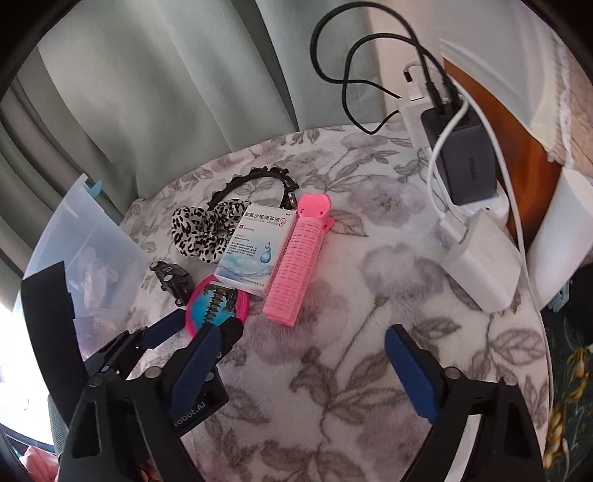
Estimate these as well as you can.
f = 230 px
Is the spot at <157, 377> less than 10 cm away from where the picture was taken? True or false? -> true
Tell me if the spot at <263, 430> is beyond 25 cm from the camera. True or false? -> false
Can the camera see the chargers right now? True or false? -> true
